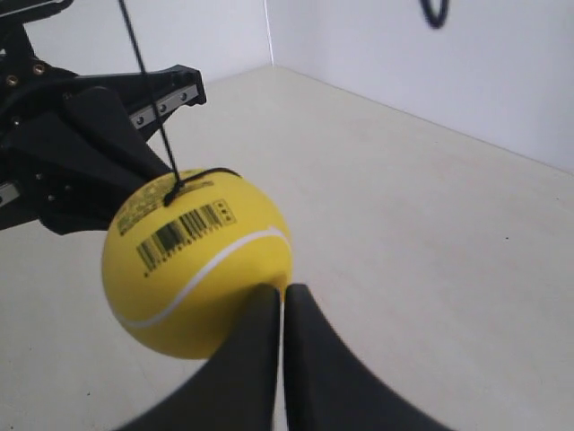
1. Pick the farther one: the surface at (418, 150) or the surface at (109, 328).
The surface at (418, 150).
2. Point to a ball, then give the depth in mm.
(193, 260), 103 millimeters
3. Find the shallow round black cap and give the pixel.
Not in view.
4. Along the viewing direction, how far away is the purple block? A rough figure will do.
No purple block in this image.
